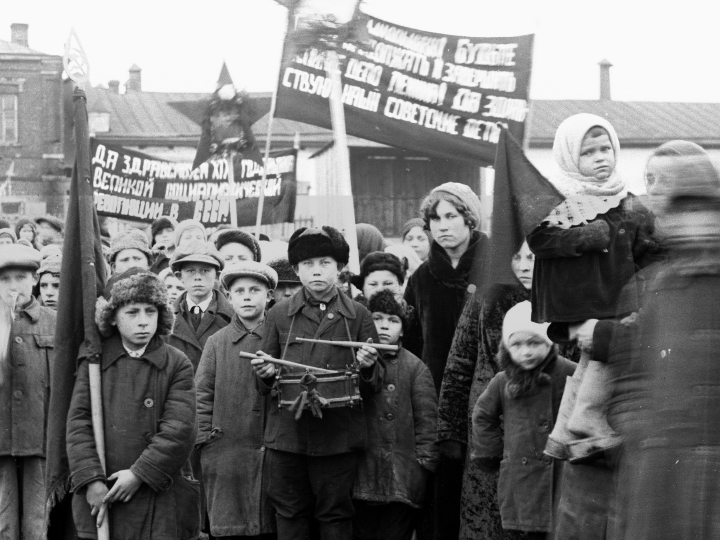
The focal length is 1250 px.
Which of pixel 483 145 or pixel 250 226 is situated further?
pixel 250 226

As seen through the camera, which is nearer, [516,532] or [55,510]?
[55,510]

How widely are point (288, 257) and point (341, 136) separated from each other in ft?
3.23

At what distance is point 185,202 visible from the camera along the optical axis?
31.3 ft

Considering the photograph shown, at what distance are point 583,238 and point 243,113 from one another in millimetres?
4762

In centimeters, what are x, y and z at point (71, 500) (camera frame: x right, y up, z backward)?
(-116, -93, -494)

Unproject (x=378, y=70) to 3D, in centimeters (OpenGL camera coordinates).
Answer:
(11, 117, -736)

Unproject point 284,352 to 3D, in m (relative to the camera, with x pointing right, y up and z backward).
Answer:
(-0.37, -0.40, -6.00)

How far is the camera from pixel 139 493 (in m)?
4.80

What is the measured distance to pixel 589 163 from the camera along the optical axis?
16.2 feet

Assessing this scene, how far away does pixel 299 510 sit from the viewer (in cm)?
597

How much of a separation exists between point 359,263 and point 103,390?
12.2 ft

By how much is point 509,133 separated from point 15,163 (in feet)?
14.8

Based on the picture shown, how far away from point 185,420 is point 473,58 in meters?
3.19

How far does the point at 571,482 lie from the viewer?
16.5ft

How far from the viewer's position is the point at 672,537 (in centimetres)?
401

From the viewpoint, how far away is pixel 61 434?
492 cm

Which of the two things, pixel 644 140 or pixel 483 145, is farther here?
pixel 483 145

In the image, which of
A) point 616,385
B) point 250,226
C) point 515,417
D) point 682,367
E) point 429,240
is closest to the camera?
point 682,367

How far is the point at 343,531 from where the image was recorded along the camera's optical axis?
5999mm

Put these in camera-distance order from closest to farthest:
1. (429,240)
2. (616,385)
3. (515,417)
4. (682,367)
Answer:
1. (682,367)
2. (616,385)
3. (515,417)
4. (429,240)

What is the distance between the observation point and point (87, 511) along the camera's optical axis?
486 cm

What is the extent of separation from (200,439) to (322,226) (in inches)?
54.3
